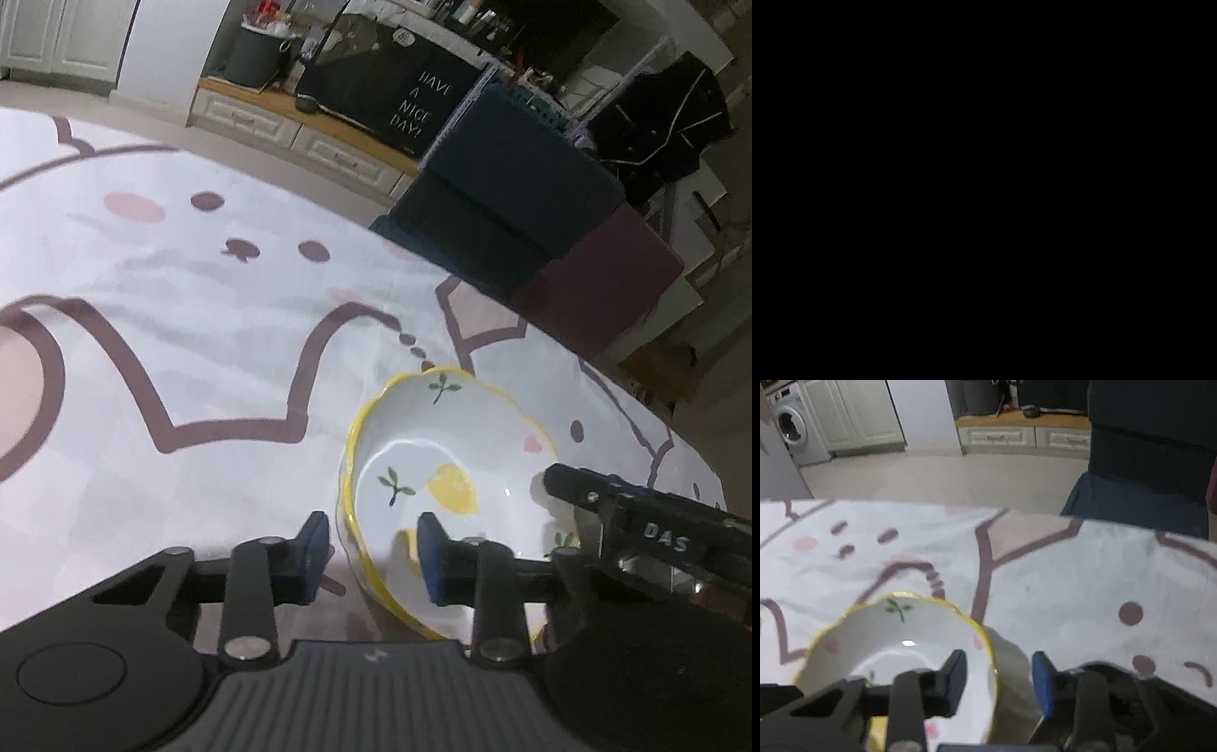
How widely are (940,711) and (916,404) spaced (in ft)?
7.064

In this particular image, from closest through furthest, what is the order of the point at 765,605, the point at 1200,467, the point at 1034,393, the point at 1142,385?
the point at 765,605, the point at 1142,385, the point at 1200,467, the point at 1034,393

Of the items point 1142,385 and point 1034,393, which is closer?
point 1142,385

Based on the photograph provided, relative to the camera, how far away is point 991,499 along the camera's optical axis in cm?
164.3

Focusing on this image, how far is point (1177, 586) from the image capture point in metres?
0.237

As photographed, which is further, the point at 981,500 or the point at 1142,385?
the point at 981,500

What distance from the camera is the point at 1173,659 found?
0.197 meters

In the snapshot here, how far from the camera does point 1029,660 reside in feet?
0.724

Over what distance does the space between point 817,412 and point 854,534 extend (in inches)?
101.03

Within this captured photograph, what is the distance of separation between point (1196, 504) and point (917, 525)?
0.820 metres

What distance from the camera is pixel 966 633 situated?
206mm

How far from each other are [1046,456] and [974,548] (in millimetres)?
1732

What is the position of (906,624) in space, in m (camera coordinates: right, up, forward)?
(-0.062, -0.044, 0.234)

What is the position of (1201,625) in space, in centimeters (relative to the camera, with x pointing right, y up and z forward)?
(16.9, -4.5, 20.9)

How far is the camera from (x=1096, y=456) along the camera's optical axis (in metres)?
0.873

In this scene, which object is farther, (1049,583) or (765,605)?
(765,605)

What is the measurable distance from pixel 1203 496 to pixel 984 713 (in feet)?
3.023

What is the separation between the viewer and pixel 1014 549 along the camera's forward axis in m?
0.299

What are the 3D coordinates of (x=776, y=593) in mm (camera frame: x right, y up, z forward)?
(-256, -29, 322)

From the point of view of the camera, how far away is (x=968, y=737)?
0.184 m

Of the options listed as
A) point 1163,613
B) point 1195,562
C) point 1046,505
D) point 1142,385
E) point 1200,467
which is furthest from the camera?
point 1046,505

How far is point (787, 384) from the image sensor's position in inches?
79.39

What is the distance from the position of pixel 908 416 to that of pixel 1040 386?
0.902 meters
